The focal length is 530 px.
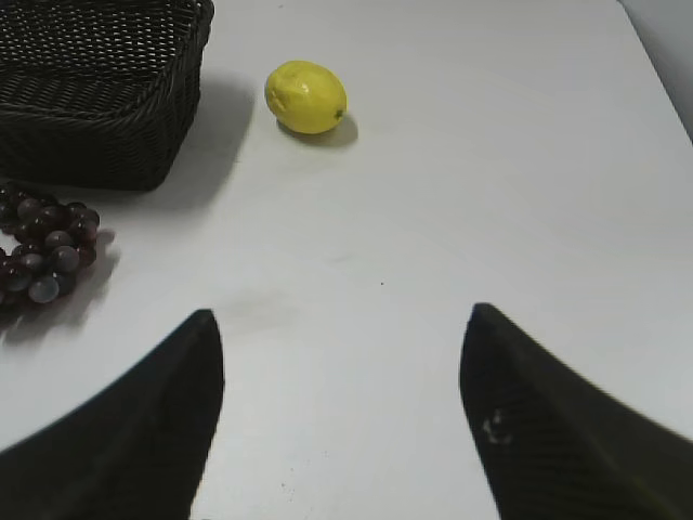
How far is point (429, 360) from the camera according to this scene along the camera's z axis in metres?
0.368

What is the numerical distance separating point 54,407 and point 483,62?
511mm

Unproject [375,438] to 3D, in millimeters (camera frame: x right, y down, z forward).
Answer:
(17, 127, 341)

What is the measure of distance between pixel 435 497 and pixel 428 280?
15.2 cm

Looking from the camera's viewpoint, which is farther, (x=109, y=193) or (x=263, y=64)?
(x=263, y=64)

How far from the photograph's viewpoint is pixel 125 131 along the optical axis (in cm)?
40.0

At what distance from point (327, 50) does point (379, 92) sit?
103 millimetres

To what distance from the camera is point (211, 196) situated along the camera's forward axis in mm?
481

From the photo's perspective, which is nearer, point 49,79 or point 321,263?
point 321,263

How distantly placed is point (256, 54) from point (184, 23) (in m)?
0.105

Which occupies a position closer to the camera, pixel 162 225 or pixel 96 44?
pixel 162 225

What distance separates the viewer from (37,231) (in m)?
0.410

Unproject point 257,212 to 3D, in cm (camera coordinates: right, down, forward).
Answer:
(-8.0, -2.4, 46.4)

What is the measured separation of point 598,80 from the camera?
543mm

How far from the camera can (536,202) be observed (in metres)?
0.444

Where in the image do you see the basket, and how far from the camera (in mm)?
(97, 135), 406 mm

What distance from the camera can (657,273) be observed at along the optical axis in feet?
1.278

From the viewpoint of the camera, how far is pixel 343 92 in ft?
1.602
